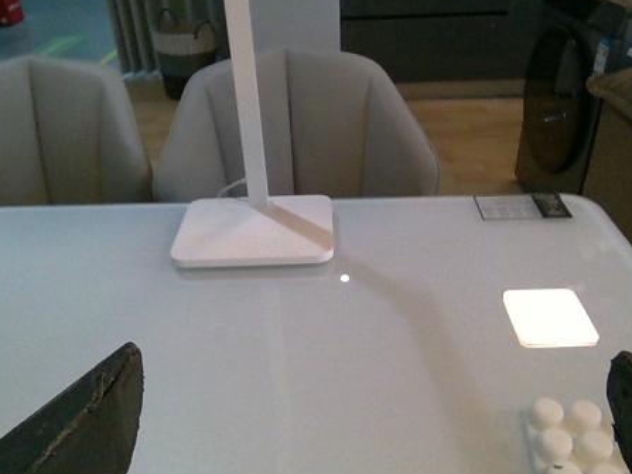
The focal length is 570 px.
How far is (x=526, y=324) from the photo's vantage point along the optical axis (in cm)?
64.6

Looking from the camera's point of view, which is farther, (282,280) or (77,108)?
(77,108)

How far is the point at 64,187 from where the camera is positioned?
3.574 feet

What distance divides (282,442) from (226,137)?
64.3 centimetres

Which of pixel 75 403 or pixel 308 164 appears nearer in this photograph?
pixel 75 403

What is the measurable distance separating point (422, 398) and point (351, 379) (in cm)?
7.5

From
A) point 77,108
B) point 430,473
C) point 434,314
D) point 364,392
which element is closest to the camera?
point 430,473

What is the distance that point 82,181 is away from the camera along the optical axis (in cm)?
108.0

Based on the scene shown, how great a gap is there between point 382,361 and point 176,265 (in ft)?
1.069

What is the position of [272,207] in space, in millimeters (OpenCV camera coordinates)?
(-66, -45, 855)

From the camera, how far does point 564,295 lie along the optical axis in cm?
69.1

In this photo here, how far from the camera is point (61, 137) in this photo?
1069 mm

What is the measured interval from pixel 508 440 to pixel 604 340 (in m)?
0.197

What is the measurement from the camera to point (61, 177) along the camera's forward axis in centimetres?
108.6

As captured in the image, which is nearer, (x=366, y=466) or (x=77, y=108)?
(x=366, y=466)

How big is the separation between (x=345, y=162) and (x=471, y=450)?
2.222 feet

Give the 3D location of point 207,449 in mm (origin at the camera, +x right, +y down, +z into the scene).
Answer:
(-100, 196, 518)

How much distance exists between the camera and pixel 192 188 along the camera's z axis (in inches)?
39.11

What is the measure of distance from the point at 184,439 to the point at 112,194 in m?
0.644

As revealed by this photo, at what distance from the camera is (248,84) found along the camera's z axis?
0.744m

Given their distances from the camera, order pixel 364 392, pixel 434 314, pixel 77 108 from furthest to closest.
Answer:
1. pixel 77 108
2. pixel 434 314
3. pixel 364 392

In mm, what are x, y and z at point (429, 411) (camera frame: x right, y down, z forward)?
(111, 170, 546)

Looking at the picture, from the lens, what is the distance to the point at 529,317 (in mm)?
657
